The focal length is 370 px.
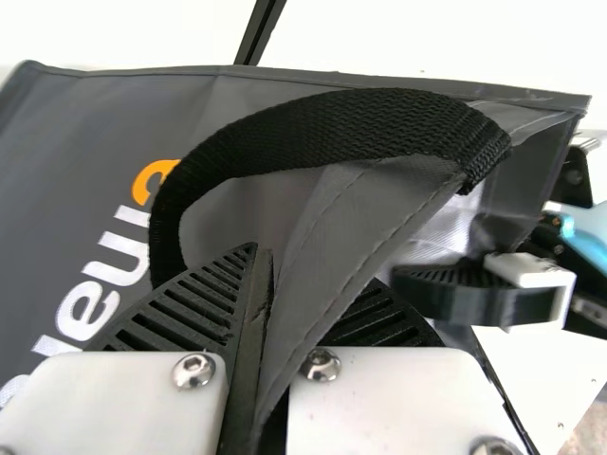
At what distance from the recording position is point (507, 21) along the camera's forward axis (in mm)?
673

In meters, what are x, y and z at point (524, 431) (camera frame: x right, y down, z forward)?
(0.330, 0.313, 0.546)

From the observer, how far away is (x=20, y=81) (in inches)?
14.41

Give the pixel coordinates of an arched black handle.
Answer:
[313, 128]

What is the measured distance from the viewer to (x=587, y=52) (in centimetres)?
59.8

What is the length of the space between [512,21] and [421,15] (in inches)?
8.50

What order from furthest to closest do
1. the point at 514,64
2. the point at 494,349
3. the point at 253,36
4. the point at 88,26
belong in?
the point at 514,64 > the point at 494,349 > the point at 253,36 > the point at 88,26

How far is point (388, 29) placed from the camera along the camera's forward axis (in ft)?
1.902

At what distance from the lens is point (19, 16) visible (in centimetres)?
31.7

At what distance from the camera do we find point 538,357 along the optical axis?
0.611 m

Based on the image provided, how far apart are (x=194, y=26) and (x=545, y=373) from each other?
2.395ft

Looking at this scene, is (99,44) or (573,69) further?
(573,69)

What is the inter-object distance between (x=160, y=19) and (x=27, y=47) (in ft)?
0.415

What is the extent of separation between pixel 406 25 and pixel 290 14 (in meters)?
0.230

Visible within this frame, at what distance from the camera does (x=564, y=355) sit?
0.641 m

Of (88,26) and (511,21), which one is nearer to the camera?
(88,26)

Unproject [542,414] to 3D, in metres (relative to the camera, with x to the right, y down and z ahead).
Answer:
(0.376, 0.303, 0.575)

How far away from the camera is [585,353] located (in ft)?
2.189
